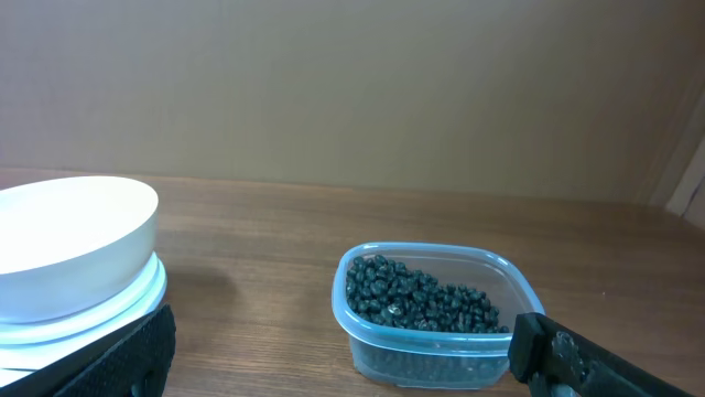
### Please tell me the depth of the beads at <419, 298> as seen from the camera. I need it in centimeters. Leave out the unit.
29.9

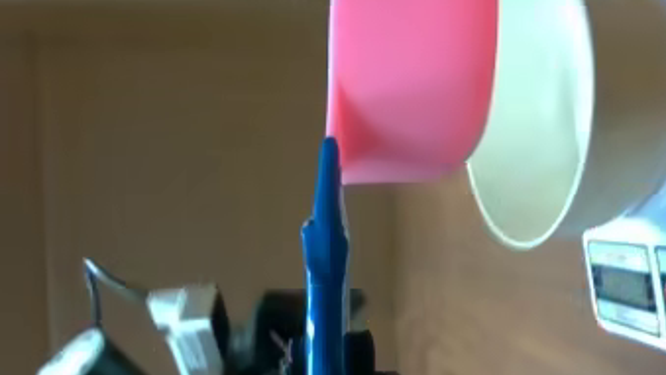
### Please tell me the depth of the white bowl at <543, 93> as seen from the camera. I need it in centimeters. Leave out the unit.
42.6

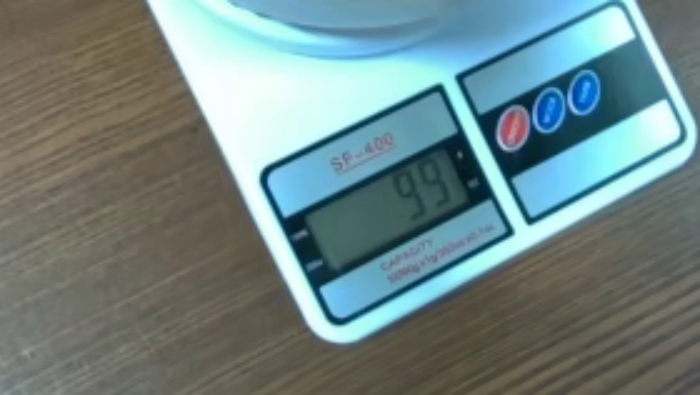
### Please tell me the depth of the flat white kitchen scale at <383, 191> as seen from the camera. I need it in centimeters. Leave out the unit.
26.5

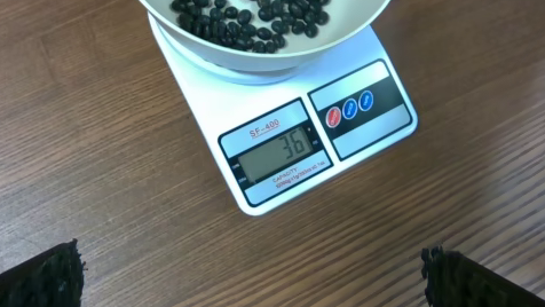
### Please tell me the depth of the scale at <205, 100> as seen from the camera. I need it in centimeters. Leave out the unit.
25.7

